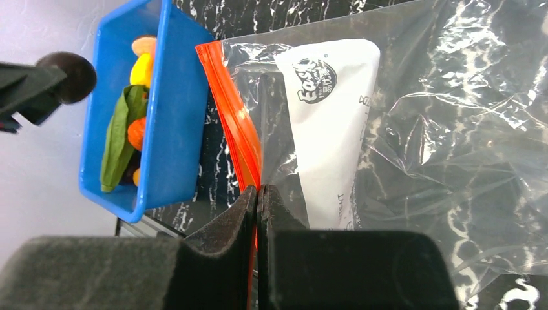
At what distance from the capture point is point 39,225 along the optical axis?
62.2cm

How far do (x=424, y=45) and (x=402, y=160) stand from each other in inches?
5.08

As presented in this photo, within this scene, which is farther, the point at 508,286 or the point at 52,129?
the point at 52,129

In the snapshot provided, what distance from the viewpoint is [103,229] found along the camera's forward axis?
727 mm

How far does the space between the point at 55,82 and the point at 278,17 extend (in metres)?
0.321

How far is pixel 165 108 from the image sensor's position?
0.451 metres

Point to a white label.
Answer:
(329, 128)

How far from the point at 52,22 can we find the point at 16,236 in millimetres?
465

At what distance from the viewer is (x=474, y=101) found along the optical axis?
274 mm

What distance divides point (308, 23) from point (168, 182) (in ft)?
1.111

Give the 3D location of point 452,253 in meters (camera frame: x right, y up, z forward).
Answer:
(0.177, -0.095, 0.276)

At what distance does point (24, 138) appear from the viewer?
0.583 m

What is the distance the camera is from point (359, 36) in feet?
1.166

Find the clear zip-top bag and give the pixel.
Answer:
[426,128]

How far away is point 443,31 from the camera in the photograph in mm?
295

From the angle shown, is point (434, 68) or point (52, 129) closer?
point (434, 68)

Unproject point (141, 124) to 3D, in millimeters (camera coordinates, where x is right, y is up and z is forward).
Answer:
(-264, 67, 557)

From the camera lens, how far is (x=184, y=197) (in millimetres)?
524

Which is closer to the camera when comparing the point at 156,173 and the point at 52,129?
the point at 156,173
